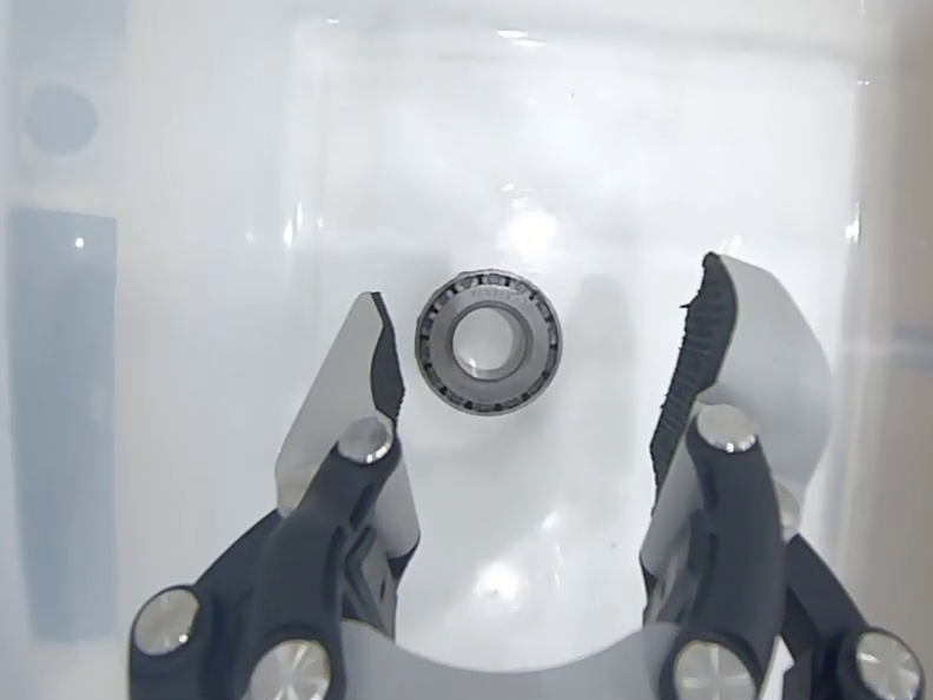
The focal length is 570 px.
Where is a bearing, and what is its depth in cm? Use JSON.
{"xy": [488, 345], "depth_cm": 15.4}
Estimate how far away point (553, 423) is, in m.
0.164
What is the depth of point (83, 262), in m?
0.149
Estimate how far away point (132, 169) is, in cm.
14.8
